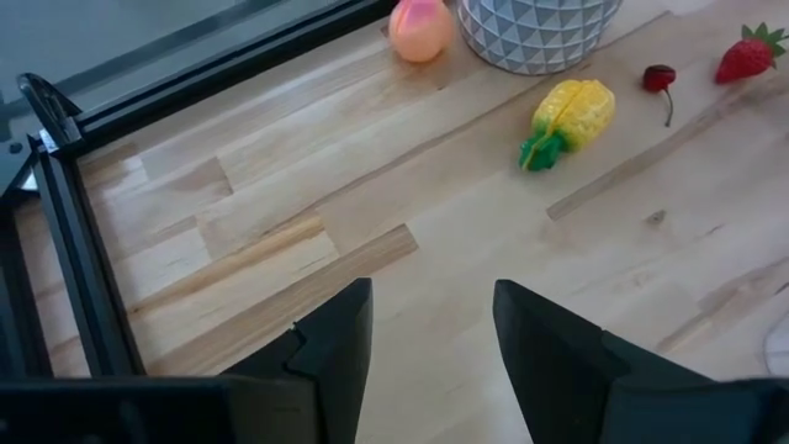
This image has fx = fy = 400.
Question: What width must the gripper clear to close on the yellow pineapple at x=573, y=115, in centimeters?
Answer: 4.4 cm.

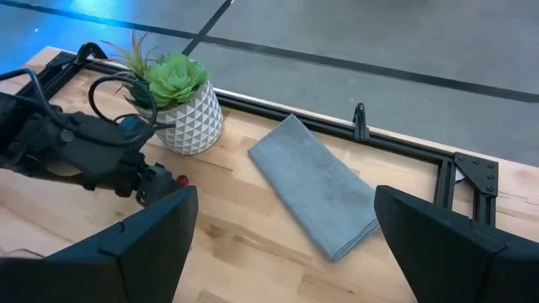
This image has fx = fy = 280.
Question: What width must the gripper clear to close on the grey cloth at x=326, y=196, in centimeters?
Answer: 12.0 cm.

